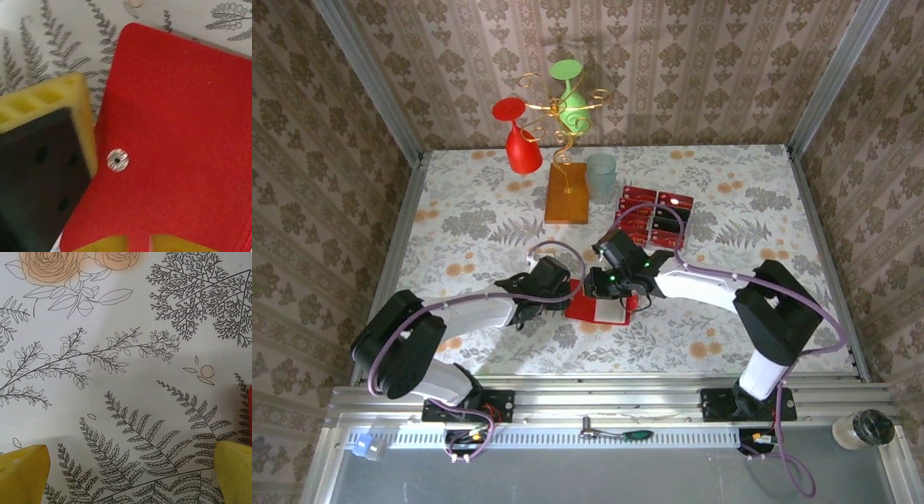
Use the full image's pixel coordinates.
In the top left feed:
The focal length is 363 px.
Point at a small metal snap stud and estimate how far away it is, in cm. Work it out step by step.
Location: (119, 160)
Opposite edges: (118, 148), (118, 171)
Size in pixels = 171 - 148 = 23 px
Real size: about 1.0 cm
Distance = focal length * real size / size in pixels = 363 * 1.0 / 23 = 15.8 cm
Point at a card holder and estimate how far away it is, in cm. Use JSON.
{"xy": [207, 161], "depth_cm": 13.8}
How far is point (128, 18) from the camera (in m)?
0.159
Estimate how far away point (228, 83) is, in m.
0.131
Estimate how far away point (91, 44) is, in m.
0.172
